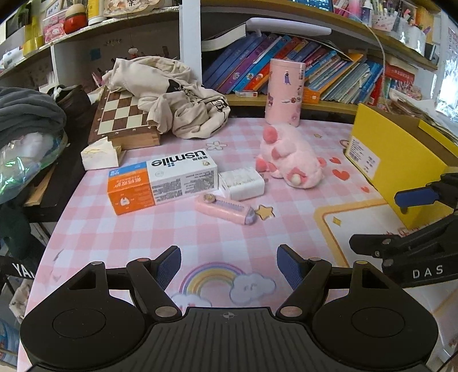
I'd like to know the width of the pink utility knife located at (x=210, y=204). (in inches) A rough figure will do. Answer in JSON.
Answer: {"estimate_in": 1}
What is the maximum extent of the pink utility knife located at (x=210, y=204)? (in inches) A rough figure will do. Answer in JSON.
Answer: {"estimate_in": 3}
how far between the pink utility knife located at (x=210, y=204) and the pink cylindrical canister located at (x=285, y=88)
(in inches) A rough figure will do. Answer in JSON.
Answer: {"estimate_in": 13}
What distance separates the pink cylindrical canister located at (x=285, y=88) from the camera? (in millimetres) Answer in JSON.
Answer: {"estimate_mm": 416}
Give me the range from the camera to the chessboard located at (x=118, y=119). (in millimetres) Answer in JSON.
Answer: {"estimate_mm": 363}
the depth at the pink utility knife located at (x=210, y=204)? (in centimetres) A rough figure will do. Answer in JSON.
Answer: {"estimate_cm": 25}
